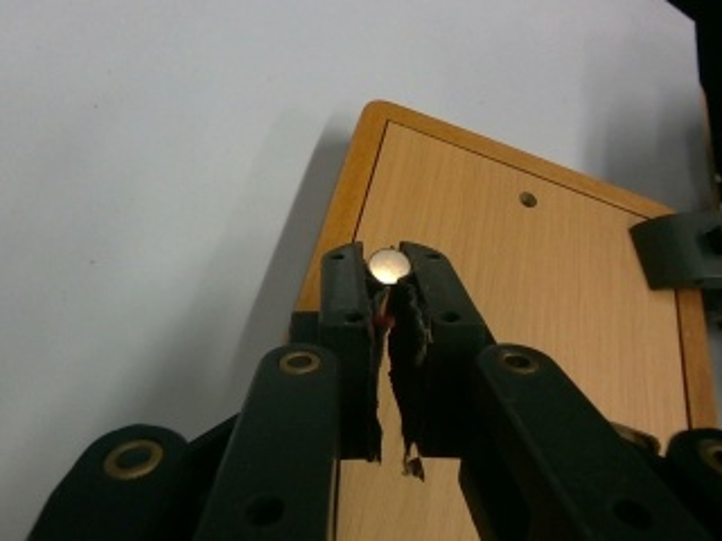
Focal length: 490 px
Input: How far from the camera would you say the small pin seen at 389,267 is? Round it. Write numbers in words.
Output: nine centimetres
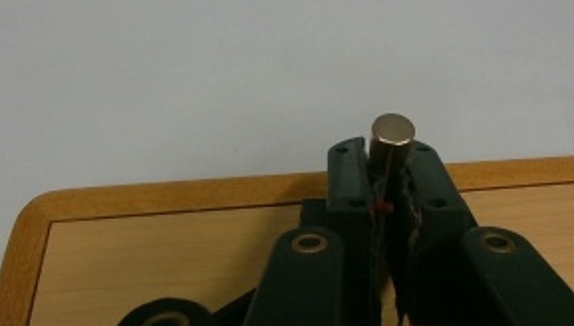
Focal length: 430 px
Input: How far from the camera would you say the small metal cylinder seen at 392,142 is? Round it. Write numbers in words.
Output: eight centimetres
